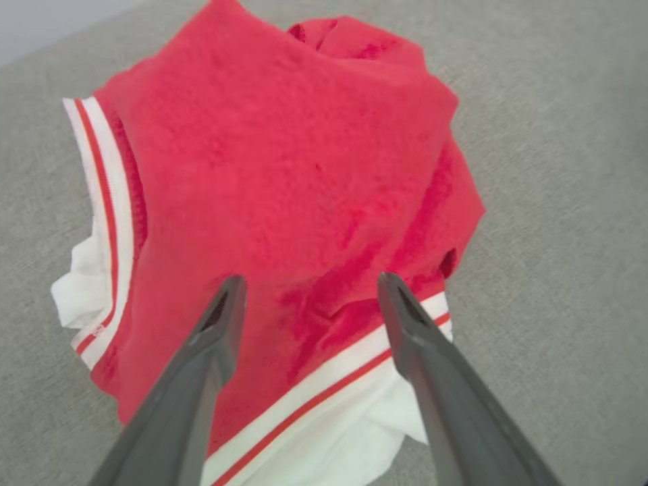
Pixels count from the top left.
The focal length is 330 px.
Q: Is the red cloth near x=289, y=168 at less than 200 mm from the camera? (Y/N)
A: Y
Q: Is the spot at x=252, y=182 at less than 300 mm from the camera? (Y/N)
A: Y
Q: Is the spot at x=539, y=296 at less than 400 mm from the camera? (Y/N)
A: Y
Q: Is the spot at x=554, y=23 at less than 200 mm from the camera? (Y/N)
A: N
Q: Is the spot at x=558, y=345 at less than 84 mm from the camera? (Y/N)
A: N
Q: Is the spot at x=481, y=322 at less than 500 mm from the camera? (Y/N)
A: Y
